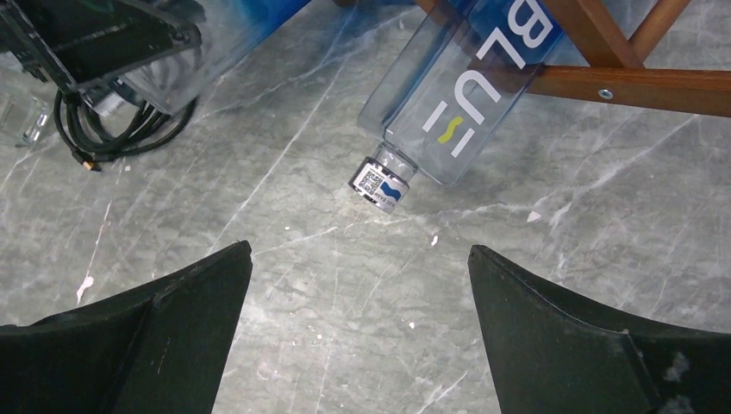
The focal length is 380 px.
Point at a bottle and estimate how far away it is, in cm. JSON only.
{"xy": [463, 71], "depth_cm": 20.0}
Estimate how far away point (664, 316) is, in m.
0.245
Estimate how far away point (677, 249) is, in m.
0.247
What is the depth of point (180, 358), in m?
0.096
